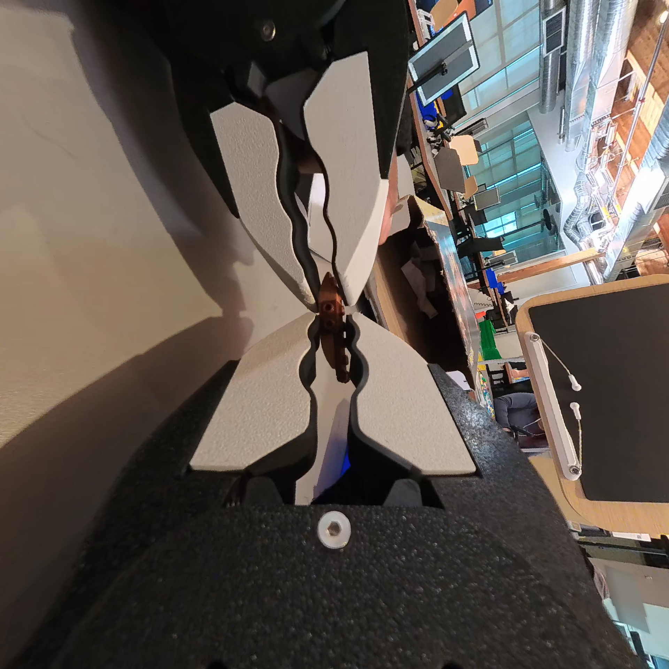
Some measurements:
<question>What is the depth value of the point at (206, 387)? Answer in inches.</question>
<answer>3.3 inches</answer>
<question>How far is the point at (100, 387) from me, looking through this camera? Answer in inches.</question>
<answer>4.5 inches</answer>
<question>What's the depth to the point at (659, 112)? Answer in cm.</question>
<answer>350.9 centimetres</answer>
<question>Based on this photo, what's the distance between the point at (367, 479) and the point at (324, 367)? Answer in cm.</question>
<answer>16.8 centimetres</answer>
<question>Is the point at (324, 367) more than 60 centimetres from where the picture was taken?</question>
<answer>no</answer>
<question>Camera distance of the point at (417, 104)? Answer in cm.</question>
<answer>222.6 centimetres</answer>
